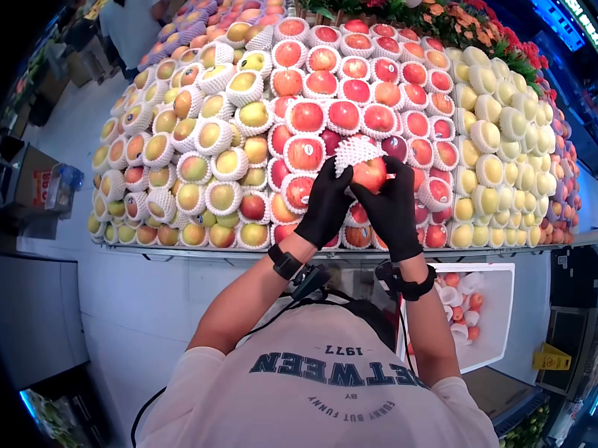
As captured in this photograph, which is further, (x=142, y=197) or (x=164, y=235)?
(x=164, y=235)

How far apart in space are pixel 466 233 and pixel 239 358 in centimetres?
68.4

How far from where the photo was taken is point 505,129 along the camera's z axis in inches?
15.91

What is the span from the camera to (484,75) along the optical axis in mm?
384

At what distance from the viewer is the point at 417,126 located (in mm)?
535

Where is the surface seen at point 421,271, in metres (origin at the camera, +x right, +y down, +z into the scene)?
(0.190, 0.074, 0.321)

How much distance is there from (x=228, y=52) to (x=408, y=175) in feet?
1.72

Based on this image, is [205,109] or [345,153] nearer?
[345,153]

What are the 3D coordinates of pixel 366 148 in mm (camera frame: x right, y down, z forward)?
(106, -123, 348)

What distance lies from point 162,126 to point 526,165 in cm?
109.2

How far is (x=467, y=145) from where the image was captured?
511mm

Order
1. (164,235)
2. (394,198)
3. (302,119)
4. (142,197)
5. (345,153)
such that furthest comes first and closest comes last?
(164,235)
(142,197)
(302,119)
(345,153)
(394,198)

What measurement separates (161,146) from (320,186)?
38.8 cm

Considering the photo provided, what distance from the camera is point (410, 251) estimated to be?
12.76 inches

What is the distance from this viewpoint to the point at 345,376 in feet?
0.81

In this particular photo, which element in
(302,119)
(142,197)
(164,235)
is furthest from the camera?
(164,235)

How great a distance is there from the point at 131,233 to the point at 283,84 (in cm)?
62.8

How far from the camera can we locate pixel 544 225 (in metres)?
0.57

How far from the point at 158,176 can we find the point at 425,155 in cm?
69.9

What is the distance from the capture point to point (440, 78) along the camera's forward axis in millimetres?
482

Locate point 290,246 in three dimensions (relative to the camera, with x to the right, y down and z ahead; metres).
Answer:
(-0.013, 0.035, 0.352)

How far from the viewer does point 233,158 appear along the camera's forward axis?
0.48 meters

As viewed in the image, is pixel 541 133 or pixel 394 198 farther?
pixel 541 133
